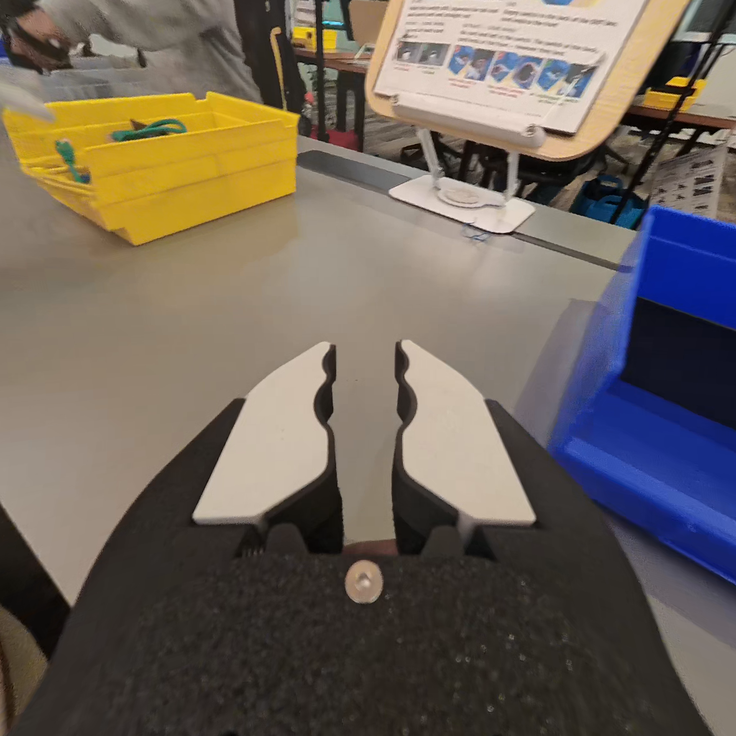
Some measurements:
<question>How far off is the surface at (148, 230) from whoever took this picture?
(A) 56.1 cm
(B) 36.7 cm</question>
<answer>B</answer>
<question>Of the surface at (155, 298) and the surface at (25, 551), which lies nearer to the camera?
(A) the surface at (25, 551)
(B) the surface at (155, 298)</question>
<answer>A</answer>
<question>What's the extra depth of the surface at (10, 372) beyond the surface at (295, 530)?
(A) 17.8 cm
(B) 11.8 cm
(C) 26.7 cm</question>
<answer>A</answer>
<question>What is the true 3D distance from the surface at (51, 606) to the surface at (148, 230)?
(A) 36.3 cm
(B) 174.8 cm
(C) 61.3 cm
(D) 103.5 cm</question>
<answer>A</answer>
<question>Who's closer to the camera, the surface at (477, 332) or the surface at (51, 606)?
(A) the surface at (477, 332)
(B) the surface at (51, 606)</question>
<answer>B</answer>
